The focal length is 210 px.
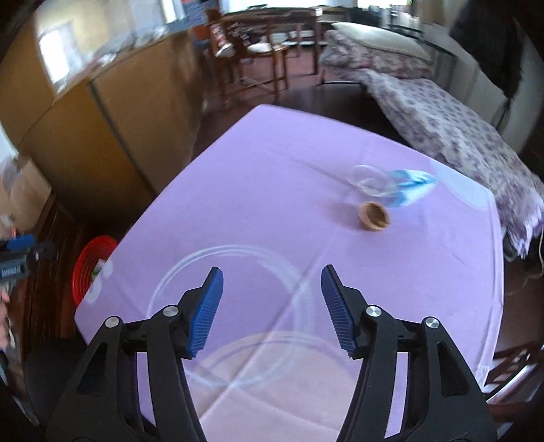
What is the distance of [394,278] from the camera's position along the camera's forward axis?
0.176 meters

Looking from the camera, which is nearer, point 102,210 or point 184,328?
point 184,328

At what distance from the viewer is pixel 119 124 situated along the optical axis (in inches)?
17.05

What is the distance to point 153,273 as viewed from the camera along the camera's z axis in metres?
0.200

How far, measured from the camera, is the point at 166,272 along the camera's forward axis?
0.659ft

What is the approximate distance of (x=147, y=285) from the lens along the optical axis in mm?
192

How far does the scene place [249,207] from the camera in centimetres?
23.9

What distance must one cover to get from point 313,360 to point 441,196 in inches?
10.46

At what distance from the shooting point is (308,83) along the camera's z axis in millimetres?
1583

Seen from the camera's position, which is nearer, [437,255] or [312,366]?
[312,366]

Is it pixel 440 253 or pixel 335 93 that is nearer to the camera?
pixel 440 253

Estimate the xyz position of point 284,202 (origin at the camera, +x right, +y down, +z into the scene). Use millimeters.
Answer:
(13, -17, 238)

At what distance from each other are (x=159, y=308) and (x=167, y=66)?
1037 mm

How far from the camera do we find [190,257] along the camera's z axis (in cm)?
20.9

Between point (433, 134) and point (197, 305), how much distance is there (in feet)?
2.941

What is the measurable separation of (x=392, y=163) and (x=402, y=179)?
7.9 cm

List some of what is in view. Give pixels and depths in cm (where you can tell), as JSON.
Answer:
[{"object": "blue-white wrapper", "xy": [413, 182], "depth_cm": 19.7}, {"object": "flowered cover", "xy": [452, 129]}, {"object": "clear plastic cup", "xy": [371, 180]}, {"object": "small brown cup", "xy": [374, 216], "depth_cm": 20.2}, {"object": "basket", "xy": [90, 267]}, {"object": "table", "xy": [272, 190], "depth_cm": 25.0}]

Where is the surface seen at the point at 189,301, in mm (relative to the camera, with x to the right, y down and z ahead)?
(-37, 37, 83)
